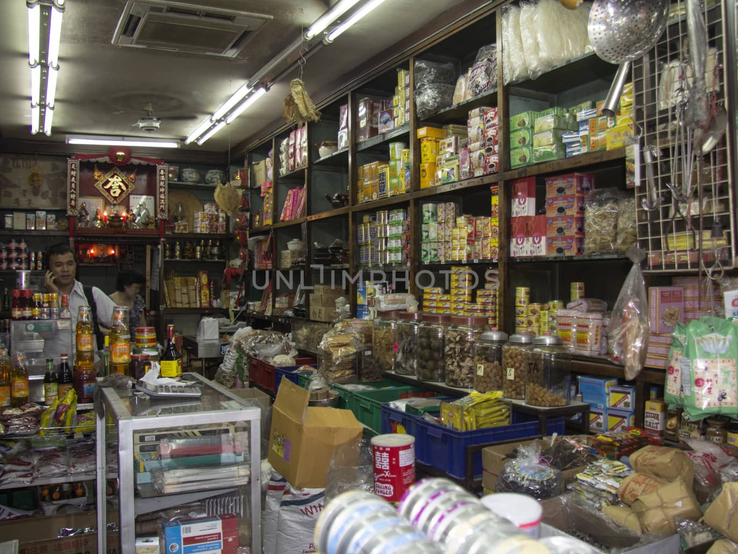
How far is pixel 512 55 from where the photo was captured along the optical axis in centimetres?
331

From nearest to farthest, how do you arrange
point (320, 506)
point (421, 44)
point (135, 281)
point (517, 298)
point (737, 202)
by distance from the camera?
point (737, 202) < point (320, 506) < point (517, 298) < point (421, 44) < point (135, 281)

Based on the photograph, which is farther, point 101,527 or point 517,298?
point 517,298

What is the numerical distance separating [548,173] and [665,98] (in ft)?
3.29

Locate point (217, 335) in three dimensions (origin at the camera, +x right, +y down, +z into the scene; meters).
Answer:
(-1.85, 0.71, 7.46)

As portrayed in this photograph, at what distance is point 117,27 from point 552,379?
368cm

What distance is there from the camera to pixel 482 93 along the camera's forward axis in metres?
3.61

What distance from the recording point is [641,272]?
95.2 inches

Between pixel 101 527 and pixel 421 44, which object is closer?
pixel 101 527

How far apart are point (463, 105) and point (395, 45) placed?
103 centimetres

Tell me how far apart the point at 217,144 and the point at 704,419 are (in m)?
7.10

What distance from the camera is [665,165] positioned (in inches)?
89.6

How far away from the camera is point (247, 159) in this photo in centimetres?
799

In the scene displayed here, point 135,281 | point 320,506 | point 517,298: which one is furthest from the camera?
point 135,281

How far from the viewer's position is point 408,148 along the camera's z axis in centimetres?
447

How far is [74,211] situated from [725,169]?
7.36 m

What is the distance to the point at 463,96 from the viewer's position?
3.82 m

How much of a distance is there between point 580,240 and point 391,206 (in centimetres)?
198

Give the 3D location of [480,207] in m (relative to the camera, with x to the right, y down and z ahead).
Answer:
(0.78, -0.48, 4.24)

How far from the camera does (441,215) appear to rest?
4.00 m

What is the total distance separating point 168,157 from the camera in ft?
28.2

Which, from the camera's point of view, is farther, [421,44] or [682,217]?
[421,44]

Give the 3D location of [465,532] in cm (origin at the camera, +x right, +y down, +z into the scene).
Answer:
(11, 30, 71)
